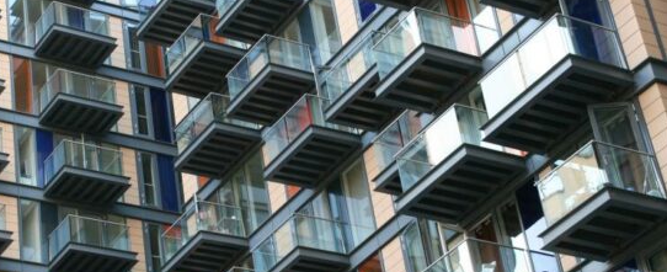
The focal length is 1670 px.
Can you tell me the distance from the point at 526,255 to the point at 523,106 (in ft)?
10.3

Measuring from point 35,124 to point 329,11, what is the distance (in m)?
14.2

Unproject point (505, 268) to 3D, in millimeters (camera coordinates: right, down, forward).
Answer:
(3320, 2571, 32439)

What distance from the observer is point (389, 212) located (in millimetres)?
37740

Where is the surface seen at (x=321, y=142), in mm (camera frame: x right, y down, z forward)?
(-277, 146, 39548)

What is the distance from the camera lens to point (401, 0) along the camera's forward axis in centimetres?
3751

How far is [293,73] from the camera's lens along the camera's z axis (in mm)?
41786

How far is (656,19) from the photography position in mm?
31282

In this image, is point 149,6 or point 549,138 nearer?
point 549,138

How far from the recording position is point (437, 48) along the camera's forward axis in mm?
34600

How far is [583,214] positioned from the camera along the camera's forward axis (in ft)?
95.7

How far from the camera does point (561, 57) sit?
101 feet

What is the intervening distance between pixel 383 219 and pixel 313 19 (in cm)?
714

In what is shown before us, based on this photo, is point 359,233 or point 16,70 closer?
point 359,233

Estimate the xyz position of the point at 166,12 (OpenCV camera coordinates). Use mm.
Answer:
(-4865, -3591, 48516)

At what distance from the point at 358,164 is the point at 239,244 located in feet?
16.5

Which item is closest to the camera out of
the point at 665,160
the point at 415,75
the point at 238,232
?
the point at 665,160

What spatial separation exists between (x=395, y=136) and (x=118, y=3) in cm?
2307

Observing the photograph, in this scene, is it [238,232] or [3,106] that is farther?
[3,106]

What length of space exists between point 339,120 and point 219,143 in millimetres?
6584

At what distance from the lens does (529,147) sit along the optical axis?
32395 mm

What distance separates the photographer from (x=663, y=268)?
29.1 metres

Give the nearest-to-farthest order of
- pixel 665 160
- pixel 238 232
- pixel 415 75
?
pixel 665 160 → pixel 415 75 → pixel 238 232
